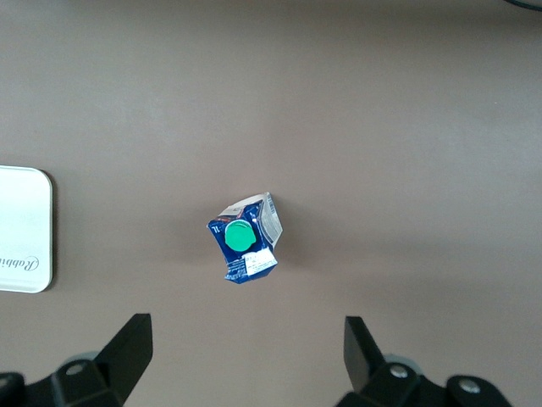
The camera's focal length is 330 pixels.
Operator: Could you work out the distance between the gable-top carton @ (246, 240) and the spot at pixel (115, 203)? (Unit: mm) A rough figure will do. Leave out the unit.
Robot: 318
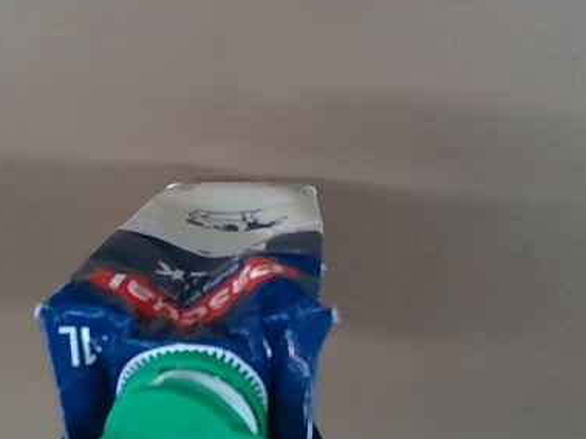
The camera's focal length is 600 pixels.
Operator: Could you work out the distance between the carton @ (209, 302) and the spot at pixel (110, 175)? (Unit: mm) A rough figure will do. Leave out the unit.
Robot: 219
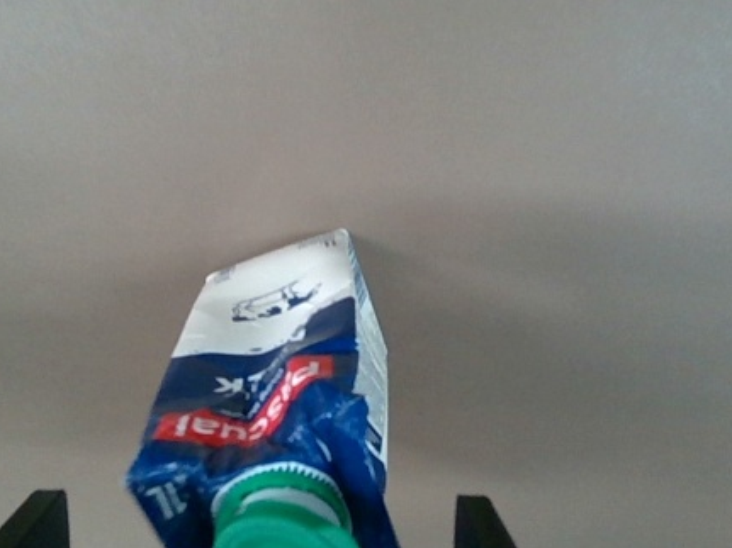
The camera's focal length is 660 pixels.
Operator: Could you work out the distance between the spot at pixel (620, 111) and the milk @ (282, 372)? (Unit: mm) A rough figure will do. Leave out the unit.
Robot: 225
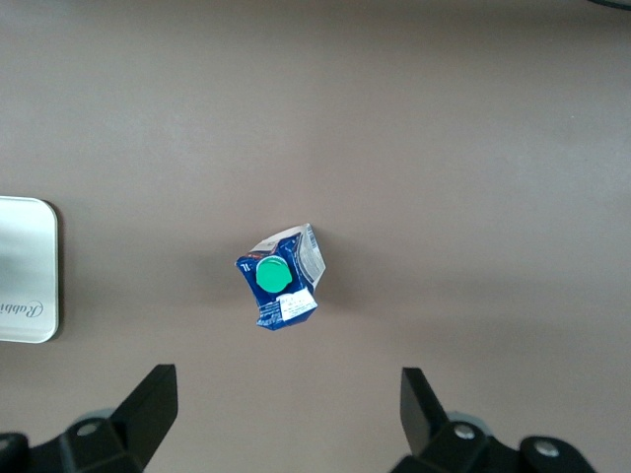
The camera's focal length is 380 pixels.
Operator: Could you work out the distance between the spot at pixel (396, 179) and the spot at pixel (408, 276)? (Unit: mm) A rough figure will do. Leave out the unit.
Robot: 139
